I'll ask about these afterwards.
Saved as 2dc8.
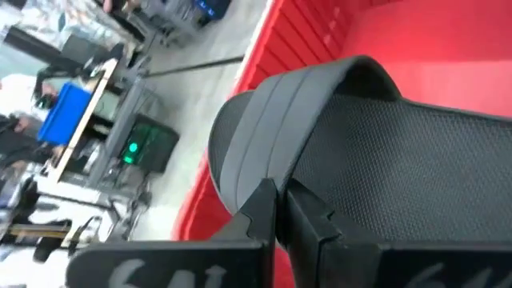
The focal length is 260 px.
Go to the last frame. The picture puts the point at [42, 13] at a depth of 3.39 m.
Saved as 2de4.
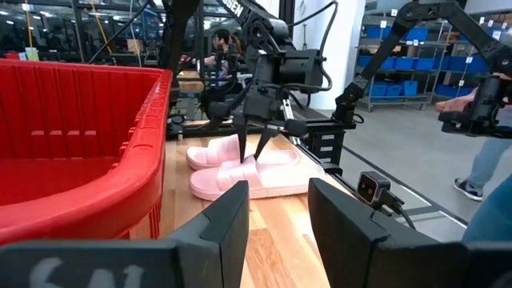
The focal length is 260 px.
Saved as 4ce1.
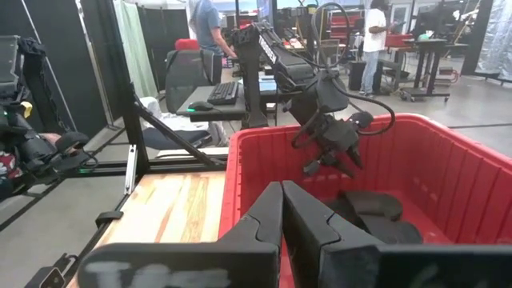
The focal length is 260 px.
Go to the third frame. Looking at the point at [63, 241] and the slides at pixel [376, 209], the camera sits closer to the slides at pixel [376, 209].
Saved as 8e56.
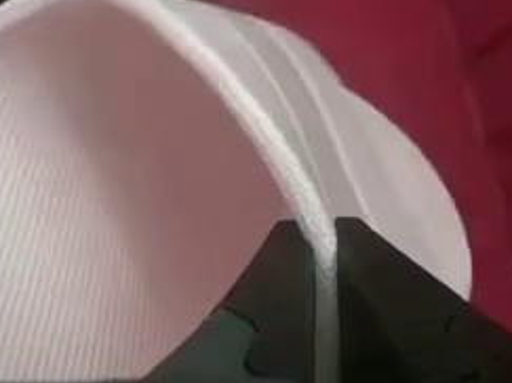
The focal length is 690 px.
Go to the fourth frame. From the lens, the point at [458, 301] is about 0.08 m away.
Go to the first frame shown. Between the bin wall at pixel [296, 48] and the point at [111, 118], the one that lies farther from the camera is the point at [111, 118].
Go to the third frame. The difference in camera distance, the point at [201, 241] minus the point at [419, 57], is -3.86 m.
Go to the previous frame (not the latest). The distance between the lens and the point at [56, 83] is 2.95 m.
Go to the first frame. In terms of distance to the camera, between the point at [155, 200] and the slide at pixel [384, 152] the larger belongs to the point at [155, 200].
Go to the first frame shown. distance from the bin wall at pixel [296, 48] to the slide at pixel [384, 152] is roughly 0.32 m
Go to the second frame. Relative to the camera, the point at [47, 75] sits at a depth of 0.52 m.
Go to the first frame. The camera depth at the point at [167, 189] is 2.36 m.
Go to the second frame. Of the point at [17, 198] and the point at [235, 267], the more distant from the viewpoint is the point at [17, 198].
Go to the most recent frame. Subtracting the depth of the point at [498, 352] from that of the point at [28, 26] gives 0.08 m.
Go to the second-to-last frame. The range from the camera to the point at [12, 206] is 2.24 m.
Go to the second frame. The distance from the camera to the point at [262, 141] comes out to 0.51 m.
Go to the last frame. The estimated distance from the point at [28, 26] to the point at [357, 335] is 0.10 m.
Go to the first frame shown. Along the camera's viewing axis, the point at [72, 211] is 2.64 m out.
